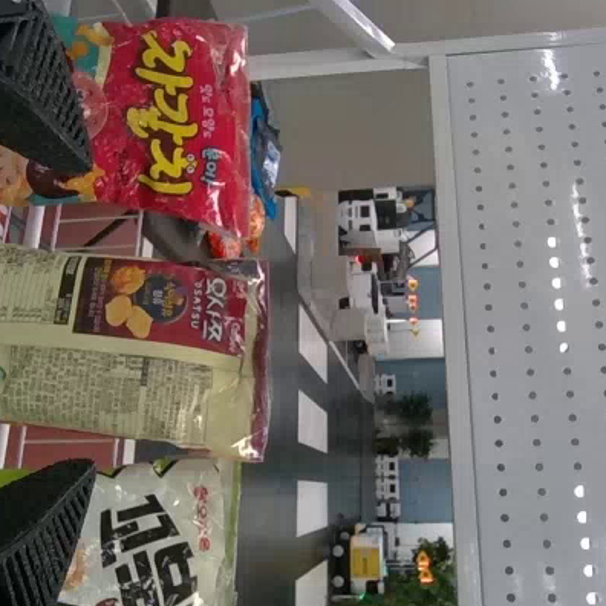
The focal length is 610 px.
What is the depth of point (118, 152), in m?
0.442
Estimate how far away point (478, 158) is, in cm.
46.7
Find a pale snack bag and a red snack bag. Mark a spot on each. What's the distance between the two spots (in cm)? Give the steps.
Pale snack bag: at (136, 348), depth ≈ 40.8 cm
Red snack bag: at (161, 86), depth ≈ 45.8 cm
Offset across the image ≈ 19.7 cm
Depth offset = 45.8 − 40.8 = 5.0 cm
Straight-line distance = √(offset across the image² + depth offset²) = √(19.7² + 5.0²) = 20.3 cm
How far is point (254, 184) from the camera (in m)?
1.726
